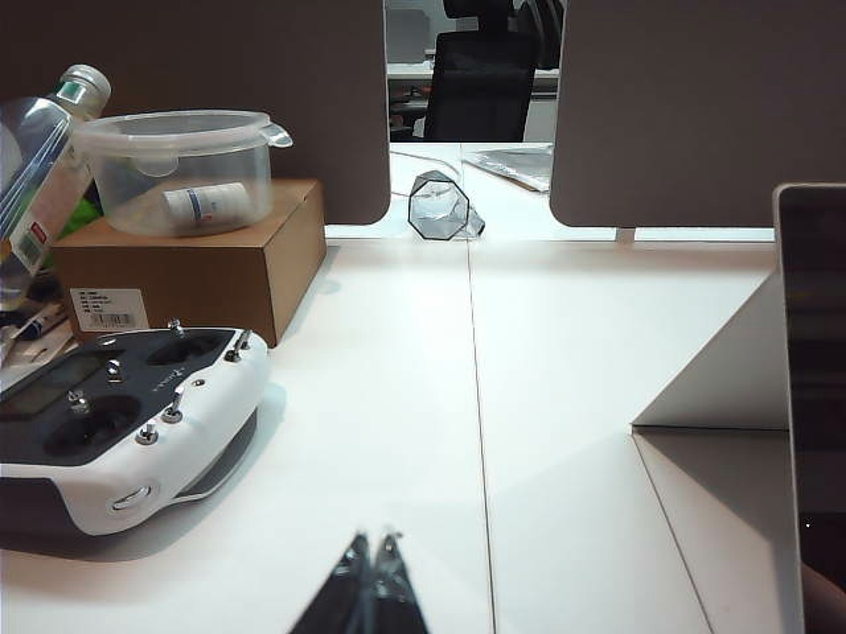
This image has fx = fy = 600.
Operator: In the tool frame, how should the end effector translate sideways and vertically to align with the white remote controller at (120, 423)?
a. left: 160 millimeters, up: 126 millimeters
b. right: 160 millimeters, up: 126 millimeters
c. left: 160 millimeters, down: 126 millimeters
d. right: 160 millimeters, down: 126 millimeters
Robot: c. left: 160 millimeters, down: 126 millimeters
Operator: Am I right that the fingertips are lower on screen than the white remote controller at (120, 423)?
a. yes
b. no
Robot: a. yes
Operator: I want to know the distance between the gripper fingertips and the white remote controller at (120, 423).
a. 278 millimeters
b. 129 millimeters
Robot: a. 278 millimeters
